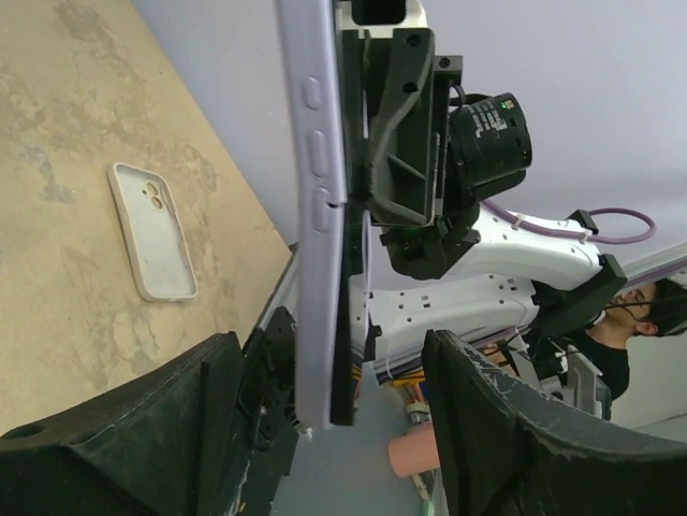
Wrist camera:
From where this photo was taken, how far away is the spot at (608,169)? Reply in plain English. Approximately 70.0 cm.
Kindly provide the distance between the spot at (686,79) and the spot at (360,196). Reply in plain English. About 70.2 cm, straight-line.
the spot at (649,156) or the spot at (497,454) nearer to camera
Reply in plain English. The spot at (497,454) is in front.
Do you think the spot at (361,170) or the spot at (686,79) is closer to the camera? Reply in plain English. The spot at (361,170), it seems.
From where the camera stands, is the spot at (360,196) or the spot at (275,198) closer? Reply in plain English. The spot at (360,196) sits closer.
